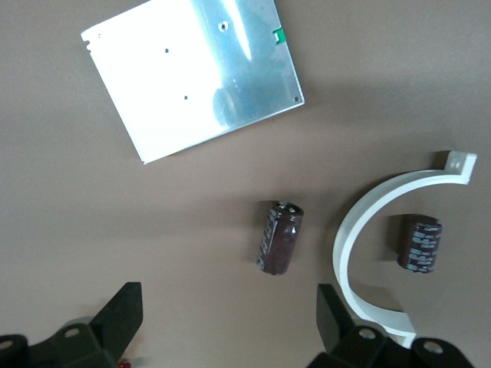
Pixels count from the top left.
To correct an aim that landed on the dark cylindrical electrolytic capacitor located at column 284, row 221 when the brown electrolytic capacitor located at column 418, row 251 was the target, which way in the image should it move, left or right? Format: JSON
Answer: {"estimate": "right"}
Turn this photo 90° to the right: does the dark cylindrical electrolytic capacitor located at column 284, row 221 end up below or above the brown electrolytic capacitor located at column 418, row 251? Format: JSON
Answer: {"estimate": "above"}
